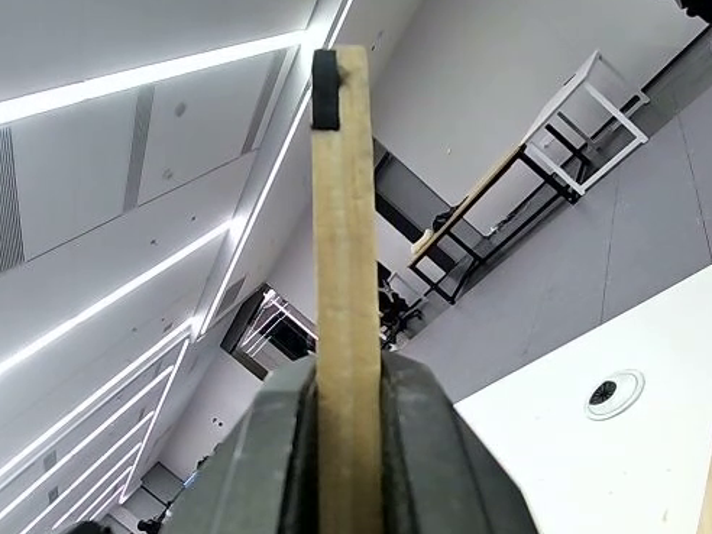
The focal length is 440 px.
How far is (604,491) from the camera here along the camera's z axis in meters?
0.322

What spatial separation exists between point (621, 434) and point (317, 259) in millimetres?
377

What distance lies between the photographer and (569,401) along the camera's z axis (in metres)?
0.445

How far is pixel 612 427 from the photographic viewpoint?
366mm

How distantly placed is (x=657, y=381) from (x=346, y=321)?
15.44 inches

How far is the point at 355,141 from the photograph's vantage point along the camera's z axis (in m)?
0.099

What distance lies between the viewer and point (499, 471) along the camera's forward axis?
0.060m

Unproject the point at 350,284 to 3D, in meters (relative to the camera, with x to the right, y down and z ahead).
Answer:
(-0.001, 0.004, 0.086)

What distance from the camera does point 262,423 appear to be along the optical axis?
7.1cm

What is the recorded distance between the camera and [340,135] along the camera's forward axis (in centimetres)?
10.0

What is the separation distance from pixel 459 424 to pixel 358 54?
0.084 meters

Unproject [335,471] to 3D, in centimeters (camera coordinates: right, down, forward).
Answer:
(-0.4, 3.6, 7.5)

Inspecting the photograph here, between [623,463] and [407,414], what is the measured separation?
1.159 ft

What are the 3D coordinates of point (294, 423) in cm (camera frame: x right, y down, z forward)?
(-1.0, 2.6, 7.0)

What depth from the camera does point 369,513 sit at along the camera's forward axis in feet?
0.240

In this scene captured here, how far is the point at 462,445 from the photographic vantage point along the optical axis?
0.063m

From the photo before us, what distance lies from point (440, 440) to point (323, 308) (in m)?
0.034
